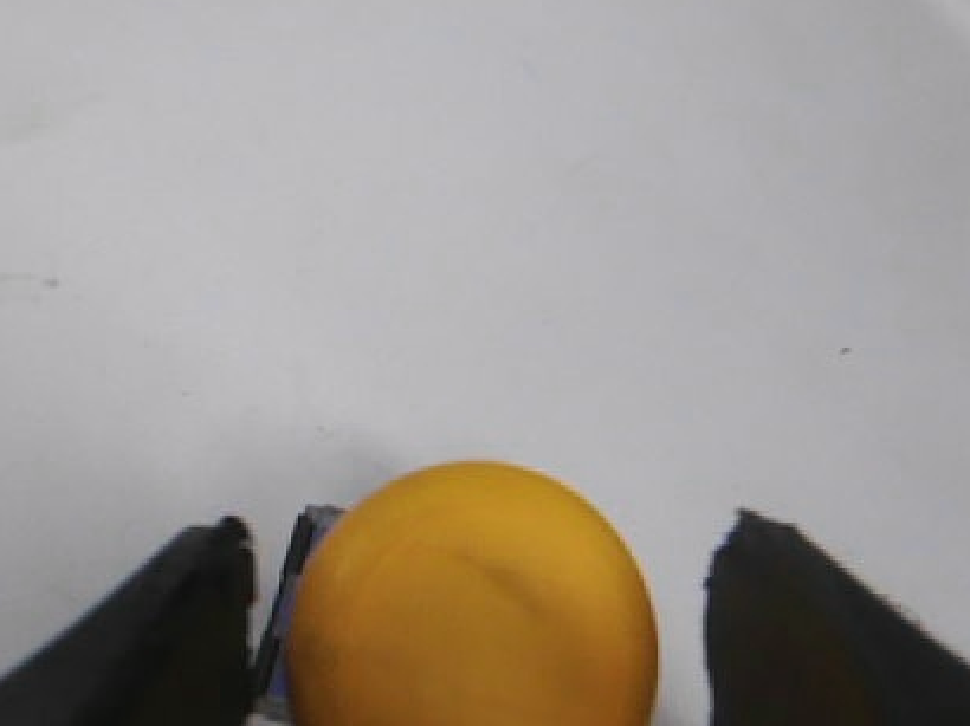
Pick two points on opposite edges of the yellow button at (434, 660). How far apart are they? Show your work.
Physical size: about 3.8 cm
Edge pixels: (287, 660), (656, 660)
Size in the image = 656 - 287 = 369 px
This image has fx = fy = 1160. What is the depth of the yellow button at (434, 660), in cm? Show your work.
Distance from the camera = focal length * physical size / size in the image = 1160 * 3.8 / 369 = 11.9 cm
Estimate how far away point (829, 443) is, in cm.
20.9
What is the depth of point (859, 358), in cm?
21.4
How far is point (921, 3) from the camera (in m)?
0.235
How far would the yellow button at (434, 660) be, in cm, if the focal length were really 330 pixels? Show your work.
Distance from the camera = focal length * physical size / size in the image = 330 * 3.8 / 369 = 3.4 cm
